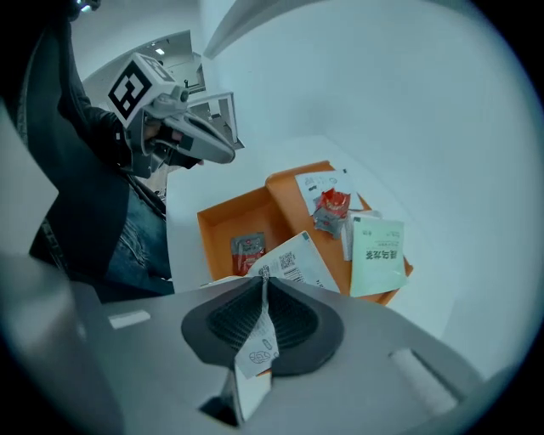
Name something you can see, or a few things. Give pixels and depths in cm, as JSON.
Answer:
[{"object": "green packet", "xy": [377, 254], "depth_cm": 13.2}, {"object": "red packet", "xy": [247, 251], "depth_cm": 21.3}, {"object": "lid", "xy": [285, 183], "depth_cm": 21.1}, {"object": "white packet", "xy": [297, 260], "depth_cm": 11.4}, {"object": "tray", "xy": [216, 225], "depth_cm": 24.2}]

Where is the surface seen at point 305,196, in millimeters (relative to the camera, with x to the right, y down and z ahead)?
(54, -27, 192)

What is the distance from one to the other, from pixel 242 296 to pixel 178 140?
0.19 m

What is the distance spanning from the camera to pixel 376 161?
0.33m

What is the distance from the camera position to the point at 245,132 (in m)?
1.42

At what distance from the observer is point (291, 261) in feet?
0.37

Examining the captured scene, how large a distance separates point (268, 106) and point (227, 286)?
1.06 metres

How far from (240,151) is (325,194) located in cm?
33.1

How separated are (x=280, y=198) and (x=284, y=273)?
4.58 inches

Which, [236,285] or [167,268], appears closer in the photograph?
[236,285]

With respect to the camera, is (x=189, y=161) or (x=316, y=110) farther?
(x=316, y=110)

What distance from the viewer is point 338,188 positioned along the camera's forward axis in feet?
0.64

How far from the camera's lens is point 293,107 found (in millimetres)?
558

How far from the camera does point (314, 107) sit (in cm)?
45.3

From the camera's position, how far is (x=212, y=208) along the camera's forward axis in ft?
0.66

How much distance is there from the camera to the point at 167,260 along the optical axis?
24.5 centimetres

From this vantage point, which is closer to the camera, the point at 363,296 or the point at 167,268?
the point at 363,296

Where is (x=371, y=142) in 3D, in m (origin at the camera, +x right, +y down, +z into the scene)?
(0.326, -0.233, 0.320)
